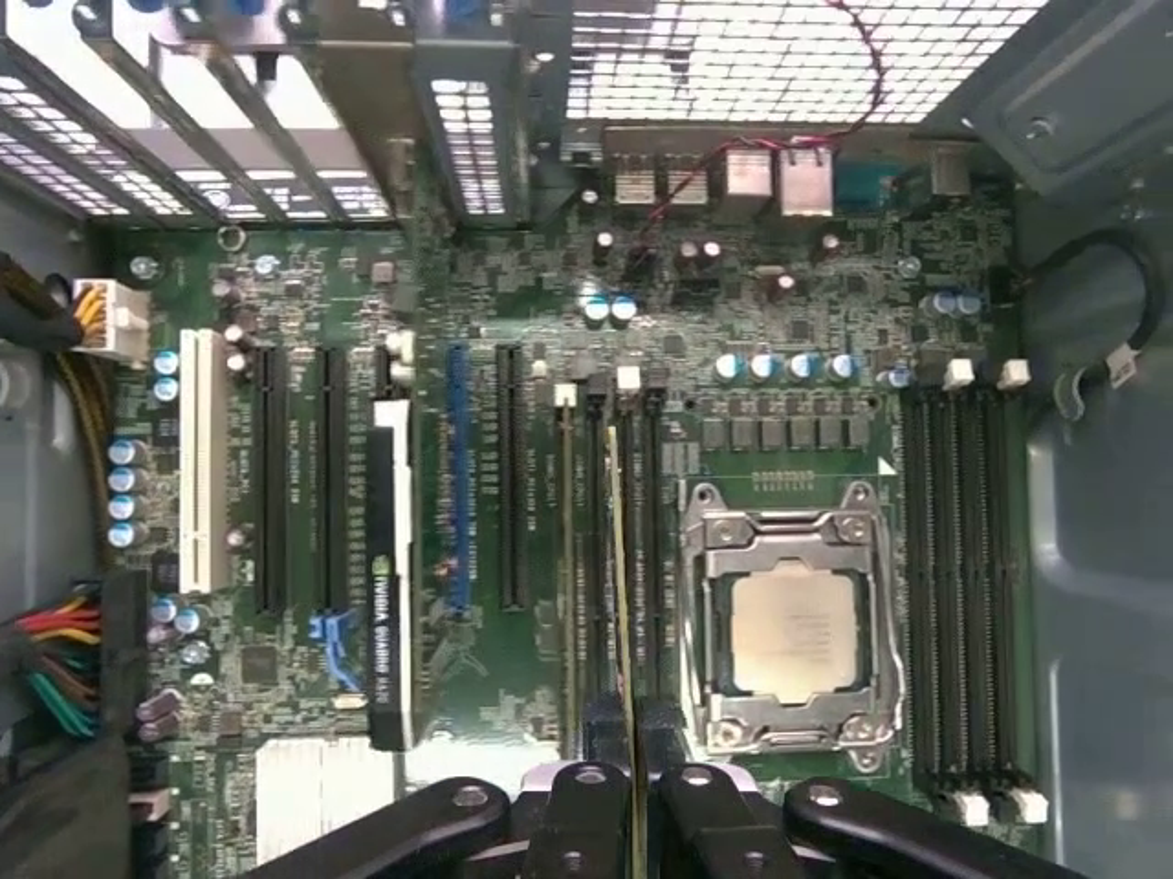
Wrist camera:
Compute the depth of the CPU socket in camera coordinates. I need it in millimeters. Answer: 248 millimeters
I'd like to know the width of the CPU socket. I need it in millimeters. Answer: 75 millimeters
